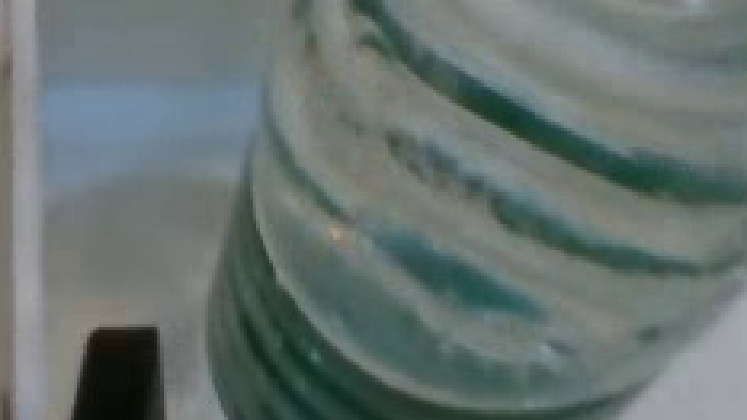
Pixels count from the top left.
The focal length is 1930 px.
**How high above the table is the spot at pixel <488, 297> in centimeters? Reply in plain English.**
Its height is 12.1 cm.

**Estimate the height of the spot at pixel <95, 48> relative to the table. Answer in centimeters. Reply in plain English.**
It's 1.8 cm up.

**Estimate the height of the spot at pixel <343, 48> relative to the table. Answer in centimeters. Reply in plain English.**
Its height is 13.9 cm.

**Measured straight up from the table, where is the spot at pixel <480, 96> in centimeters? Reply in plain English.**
It's 14.8 cm up.

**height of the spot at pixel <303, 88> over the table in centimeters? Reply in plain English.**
Its height is 12.7 cm.

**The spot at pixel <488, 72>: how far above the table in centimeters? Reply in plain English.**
It's 15.0 cm up.

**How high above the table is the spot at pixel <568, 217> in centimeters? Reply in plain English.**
It's 13.6 cm up.

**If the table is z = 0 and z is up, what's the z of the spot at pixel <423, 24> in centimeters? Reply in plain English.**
It's 15.0 cm up.

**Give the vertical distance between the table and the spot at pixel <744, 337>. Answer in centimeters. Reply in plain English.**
It's 0.0 cm up.

